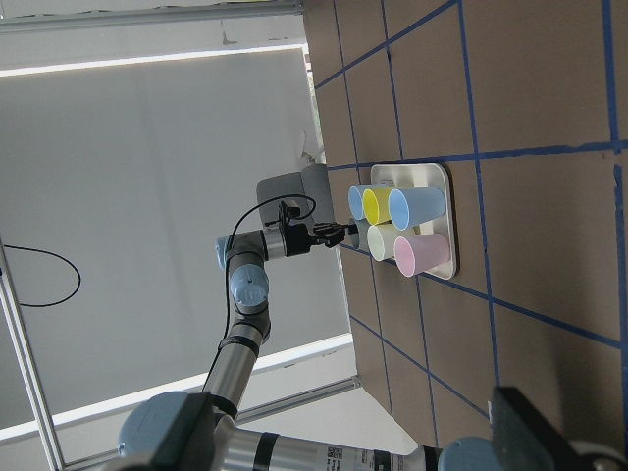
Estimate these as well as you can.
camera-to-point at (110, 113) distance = 2.19 m
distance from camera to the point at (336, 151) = 1.30 m
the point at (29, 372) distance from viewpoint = 1.14 m
